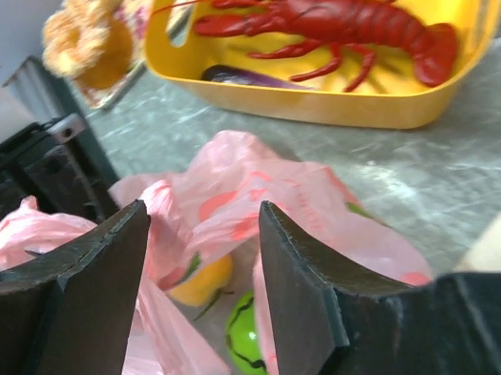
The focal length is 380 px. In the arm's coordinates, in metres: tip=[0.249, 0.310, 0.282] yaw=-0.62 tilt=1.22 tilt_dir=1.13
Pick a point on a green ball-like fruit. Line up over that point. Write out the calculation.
Green ball-like fruit: pixel (246, 339)
Spot straight below the gripper: (333, 254)
Offset right in the picture ≈ -0.063 m
Offset up in the picture ≈ -0.073 m
Picture right, in the arm's axes = (cos(yaw), sin(yaw)) = (cos(-0.62), sin(-0.62)) = (0.814, -0.581)
Picture up, in the arm's axes = (-sin(yaw), cos(yaw)) = (0.581, 0.814)
Move = offset right × picture right + offset up × picture up = -0.063 × (0.814, -0.581) + (-0.073) × (0.581, 0.814) = (-0.094, -0.023) m
New position = tip + move = (0.249, 0.310) + (-0.094, -0.023) = (0.155, 0.287) m
Distance to move = √((-0.094)² + (-0.023)²) = 0.097 m
Lined up before the move (within 0.02 m)? 0.097 ≥ 0.02, so no
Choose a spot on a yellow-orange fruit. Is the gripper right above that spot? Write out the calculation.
Yellow-orange fruit: pixel (203, 283)
Spot straight below the gripper: (333, 254)
Offset right in the picture ≈ -0.120 m
Offset up in the picture ≈ -0.028 m
Picture right, in the arm's axes = (cos(yaw), sin(yaw)) = (cos(-0.62), sin(-0.62)) = (0.814, -0.581)
Picture up, in the arm's axes = (-sin(yaw), cos(yaw)) = (0.581, 0.814)
Move = offset right × picture right + offset up × picture up = -0.120 × (0.814, -0.581) + (-0.028) × (0.581, 0.814) = (-0.114, 0.047) m
New position = tip + move = (0.249, 0.310) + (-0.114, 0.047) = (0.135, 0.357) m
Distance to move = √((-0.114)² + 0.047²) = 0.123 m
Lined up (within 0.02 m)? 0.123 ≥ 0.02, so no
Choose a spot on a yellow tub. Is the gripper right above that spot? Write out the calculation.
Yellow tub: pixel (303, 104)
Spot straight below the gripper: (333, 254)
Offset right in the picture ≈ 0.001 m
Offset up in the picture ≈ 0.129 m
Picture right, in the arm's axes = (cos(yaw), sin(yaw)) = (cos(-0.62), sin(-0.62)) = (0.814, -0.581)
Picture up, in the arm's axes = (-sin(yaw), cos(yaw)) = (0.581, 0.814)
Move = offset right × picture right + offset up × picture up = 0.001 × (0.814, -0.581) + 0.129 × (0.581, 0.814) = (0.076, 0.104) m
New position = tip + move = (0.249, 0.310) + (0.076, 0.104) = (0.325, 0.414) m
Distance to move = √(0.076² + 0.104²) = 0.129 m
Lined up (within 0.02 m)? 0.129 ≥ 0.02, so no
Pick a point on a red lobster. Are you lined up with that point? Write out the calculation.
Red lobster: pixel (332, 17)
Spot straight below the gripper: (333, 254)
Offset right in the picture ≈ 0.034 m
Offset up in the picture ≈ 0.216 m
Picture right, in the arm's axes = (cos(yaw), sin(yaw)) = (cos(-0.62), sin(-0.62)) = (0.814, -0.581)
Picture up, in the arm's axes = (-sin(yaw), cos(yaw)) = (0.581, 0.814)
Move = offset right × picture right + offset up × picture up = 0.034 × (0.814, -0.581) + 0.216 × (0.581, 0.814) = (0.153, 0.156) m
New position = tip + move = (0.249, 0.310) + (0.153, 0.156) = (0.402, 0.466) m
Distance to move = √(0.153² + 0.156²) = 0.219 m
Lined up (within 0.02 m)? 0.219 ≥ 0.02, so no
